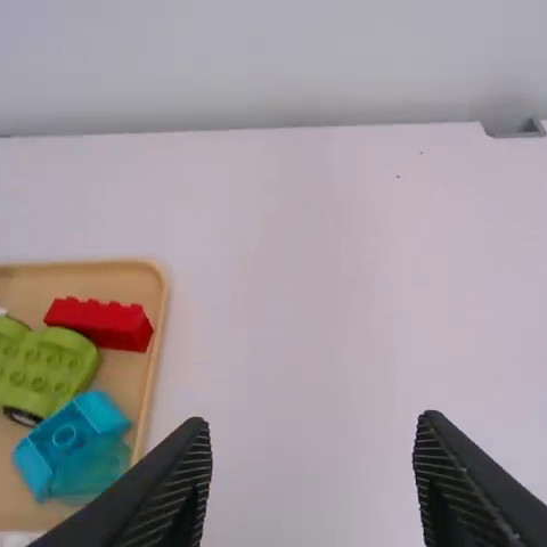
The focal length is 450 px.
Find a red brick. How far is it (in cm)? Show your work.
Position in the image: (99, 321)
Edge pixels: (44, 317), (153, 329)
Span in the image = √((153 - 44)² + (329 - 317)²) = 110 px
Real span ≈ 7.0 cm
Distance = focal length × real span / span in the image = 450 × 7.0 / 110 = 28.6 cm
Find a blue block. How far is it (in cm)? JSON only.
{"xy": [72, 433], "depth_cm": 26.0}
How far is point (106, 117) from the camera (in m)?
0.492
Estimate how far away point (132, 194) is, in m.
0.421
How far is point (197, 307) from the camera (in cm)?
34.3
